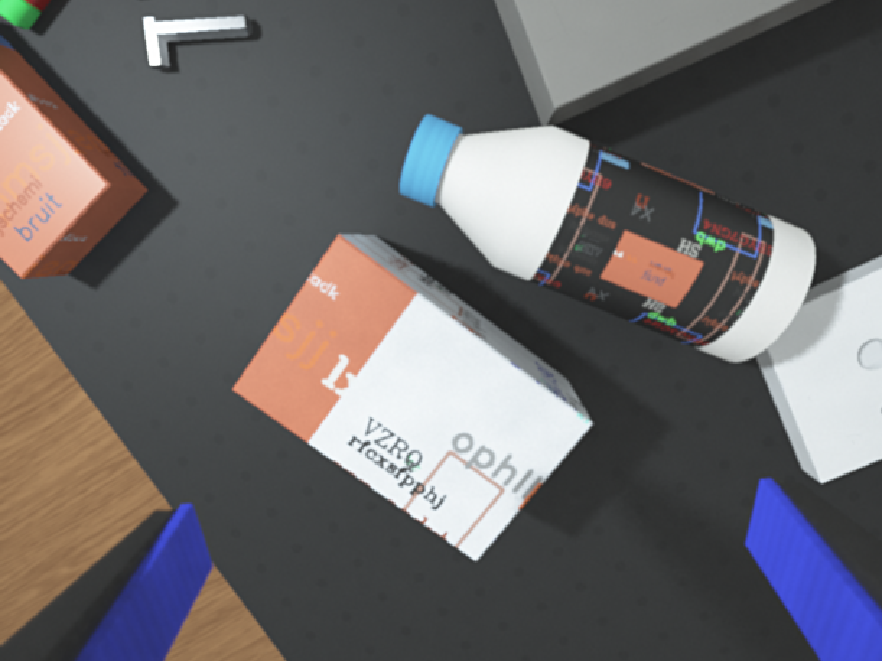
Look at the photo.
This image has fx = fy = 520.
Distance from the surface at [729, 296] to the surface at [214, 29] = 21.8 centimeters
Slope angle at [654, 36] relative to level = 0°
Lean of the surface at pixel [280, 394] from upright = 90°
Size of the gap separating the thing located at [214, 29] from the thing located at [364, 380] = 9.2 centimeters
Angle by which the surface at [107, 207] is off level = 90°
